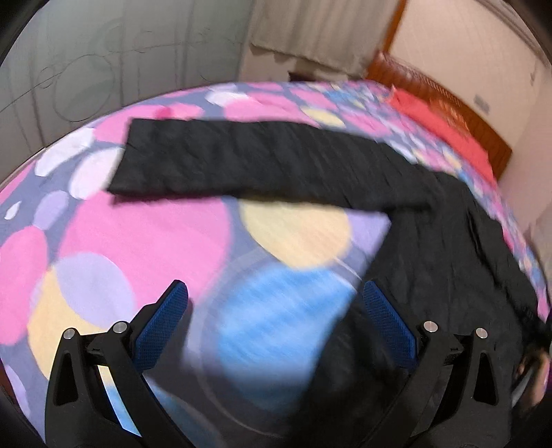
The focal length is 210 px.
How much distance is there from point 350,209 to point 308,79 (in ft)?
5.351

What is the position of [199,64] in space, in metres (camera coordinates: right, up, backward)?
(-0.730, 1.504, -1.511)

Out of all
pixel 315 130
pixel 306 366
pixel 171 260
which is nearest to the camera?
pixel 306 366

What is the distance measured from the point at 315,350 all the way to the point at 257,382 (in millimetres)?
44

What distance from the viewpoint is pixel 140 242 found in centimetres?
13.7

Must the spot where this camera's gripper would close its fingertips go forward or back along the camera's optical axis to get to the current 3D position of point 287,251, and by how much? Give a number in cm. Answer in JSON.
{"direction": "forward", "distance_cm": 3.7}

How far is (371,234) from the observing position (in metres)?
0.208

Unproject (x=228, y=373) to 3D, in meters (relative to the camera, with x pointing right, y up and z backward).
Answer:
(-0.028, -0.089, -0.101)

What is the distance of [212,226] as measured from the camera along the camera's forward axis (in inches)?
6.44

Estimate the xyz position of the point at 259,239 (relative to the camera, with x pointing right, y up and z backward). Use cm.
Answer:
(-1.4, -1.3, -16.8)

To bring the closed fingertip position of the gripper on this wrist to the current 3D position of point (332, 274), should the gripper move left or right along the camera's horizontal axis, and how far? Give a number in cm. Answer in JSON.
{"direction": "right", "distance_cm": 4.5}

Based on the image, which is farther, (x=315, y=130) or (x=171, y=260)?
(x=315, y=130)

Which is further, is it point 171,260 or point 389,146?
point 389,146

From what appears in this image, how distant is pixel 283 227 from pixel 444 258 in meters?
0.180

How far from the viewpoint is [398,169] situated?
0.856 feet

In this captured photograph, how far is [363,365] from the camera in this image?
0.334 feet

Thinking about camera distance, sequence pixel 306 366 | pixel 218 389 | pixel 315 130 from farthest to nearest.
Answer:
pixel 315 130
pixel 306 366
pixel 218 389

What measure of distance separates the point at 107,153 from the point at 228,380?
0.860 ft

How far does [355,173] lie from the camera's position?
23.8 cm

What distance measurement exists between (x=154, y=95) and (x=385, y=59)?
1994 millimetres

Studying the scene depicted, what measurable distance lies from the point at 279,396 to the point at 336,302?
0.267 ft

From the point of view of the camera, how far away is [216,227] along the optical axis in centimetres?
16.4

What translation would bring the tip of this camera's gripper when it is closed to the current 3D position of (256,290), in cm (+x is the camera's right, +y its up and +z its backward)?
(-1.4, -1.2, -1.0)

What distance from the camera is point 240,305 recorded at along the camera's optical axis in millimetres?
130

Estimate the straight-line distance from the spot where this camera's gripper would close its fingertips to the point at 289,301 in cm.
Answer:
2.5

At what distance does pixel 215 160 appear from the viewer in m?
0.190
